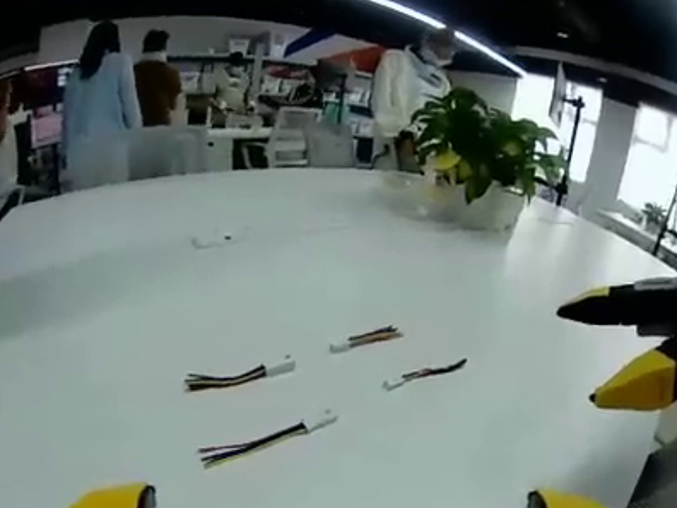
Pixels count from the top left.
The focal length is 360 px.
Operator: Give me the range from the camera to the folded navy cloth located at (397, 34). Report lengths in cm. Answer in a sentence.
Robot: I can't answer that: there isn't a folded navy cloth in the photo.
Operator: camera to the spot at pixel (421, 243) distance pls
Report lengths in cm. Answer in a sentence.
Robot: The estimated depth of the spot at pixel (421, 243) from the camera is 64.7 centimetres.
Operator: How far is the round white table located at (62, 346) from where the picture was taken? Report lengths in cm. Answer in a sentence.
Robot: The distance between the lens and the round white table located at (62, 346) is 26.9 centimetres.
